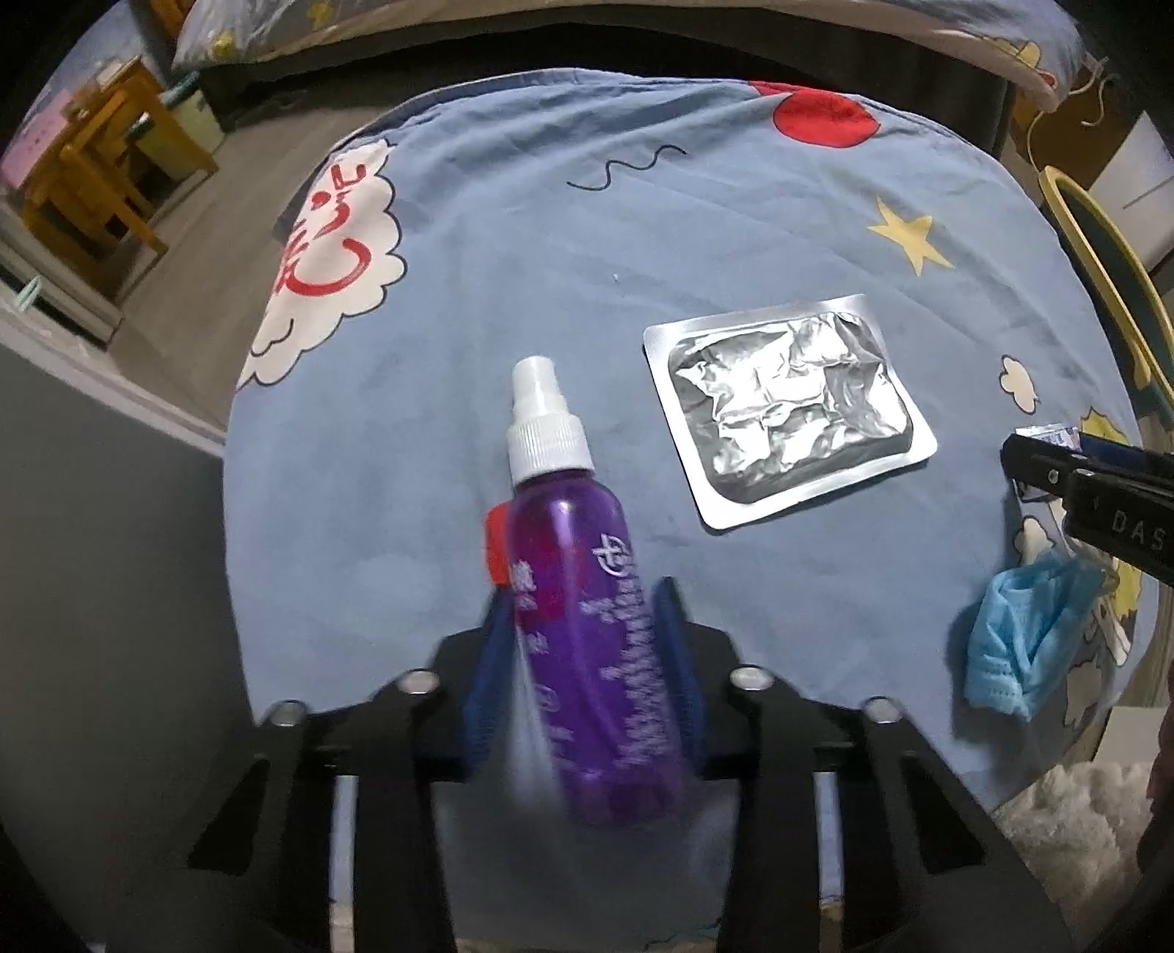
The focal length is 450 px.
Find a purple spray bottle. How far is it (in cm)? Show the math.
Location: (585, 620)
Edge pixels: (515, 609), (638, 575)
Span in the image = √((638 − 515)² + (609 − 575)²) = 128 px
Actual span ≈ 3.1 cm
Depth = focal length × actual span / span in the image = 450 × 3.1 / 128 = 10.9 cm
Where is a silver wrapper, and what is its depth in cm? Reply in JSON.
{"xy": [792, 402], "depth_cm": 13.5}
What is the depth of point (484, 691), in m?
0.080
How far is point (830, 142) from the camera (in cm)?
17.3
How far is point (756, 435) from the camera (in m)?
0.133
